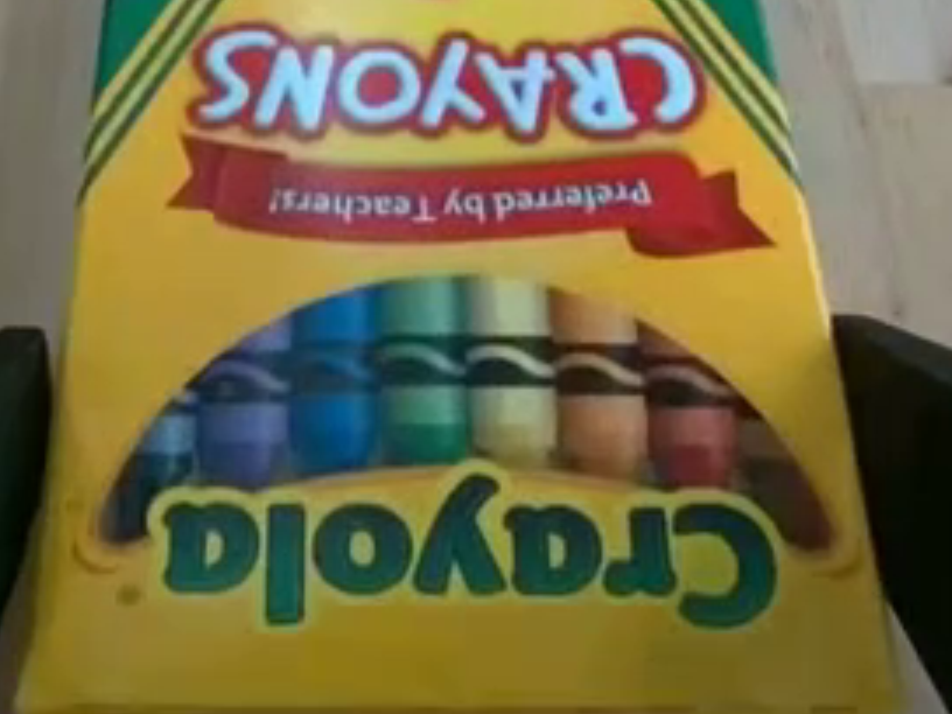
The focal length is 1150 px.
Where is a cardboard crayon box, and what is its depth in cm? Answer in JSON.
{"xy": [449, 502], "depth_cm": 9.3}
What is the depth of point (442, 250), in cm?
10.3
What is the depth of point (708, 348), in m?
0.098
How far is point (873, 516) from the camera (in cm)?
10.1
